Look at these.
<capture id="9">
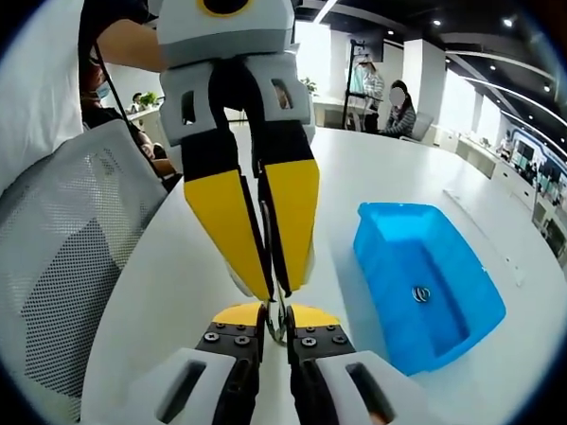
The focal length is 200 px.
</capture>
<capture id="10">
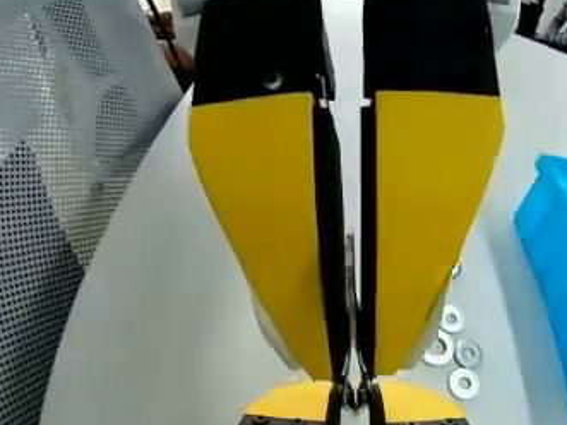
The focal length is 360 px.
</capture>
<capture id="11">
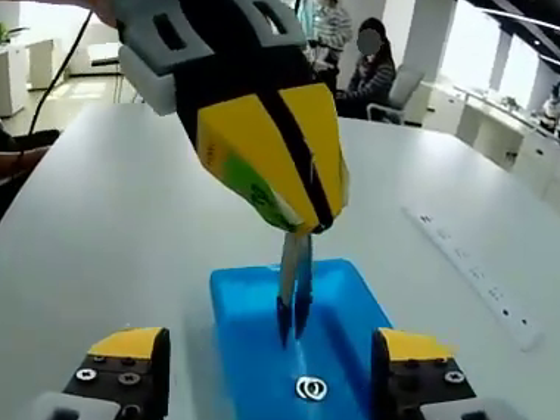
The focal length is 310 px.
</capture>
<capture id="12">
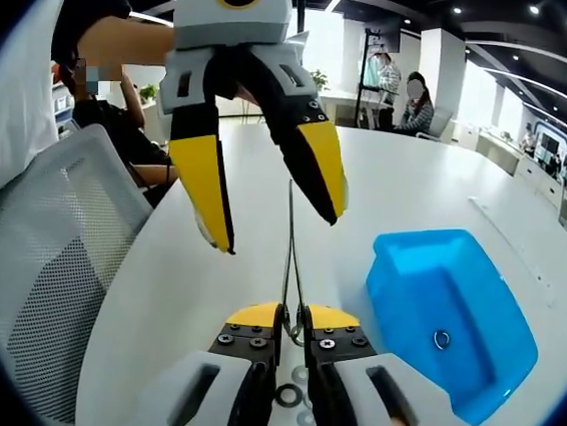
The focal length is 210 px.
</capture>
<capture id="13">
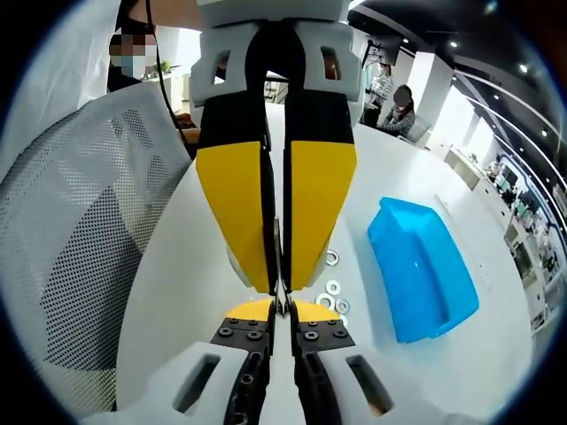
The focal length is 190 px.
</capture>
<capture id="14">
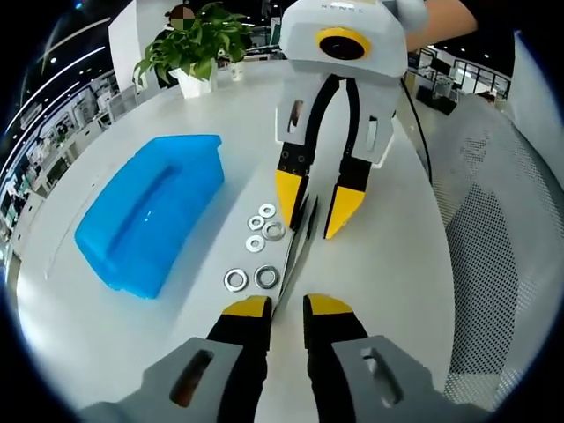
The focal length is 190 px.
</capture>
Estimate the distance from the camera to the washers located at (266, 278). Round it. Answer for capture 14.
13 cm
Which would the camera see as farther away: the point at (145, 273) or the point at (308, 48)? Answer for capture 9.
the point at (308, 48)
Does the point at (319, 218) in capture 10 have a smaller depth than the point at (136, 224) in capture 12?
yes
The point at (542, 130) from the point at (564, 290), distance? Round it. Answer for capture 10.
24 cm
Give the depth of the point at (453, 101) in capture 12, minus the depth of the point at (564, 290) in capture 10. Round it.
250 cm
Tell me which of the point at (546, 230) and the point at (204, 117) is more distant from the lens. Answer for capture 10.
the point at (546, 230)
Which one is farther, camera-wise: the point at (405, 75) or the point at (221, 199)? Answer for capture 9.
the point at (405, 75)
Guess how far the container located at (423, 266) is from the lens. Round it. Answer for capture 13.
20 cm
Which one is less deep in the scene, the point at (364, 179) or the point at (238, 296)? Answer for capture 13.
the point at (238, 296)
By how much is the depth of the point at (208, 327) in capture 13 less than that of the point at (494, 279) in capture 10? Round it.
6 cm
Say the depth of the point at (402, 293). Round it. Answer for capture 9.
12 cm
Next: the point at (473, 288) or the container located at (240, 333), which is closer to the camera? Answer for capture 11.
the container located at (240, 333)
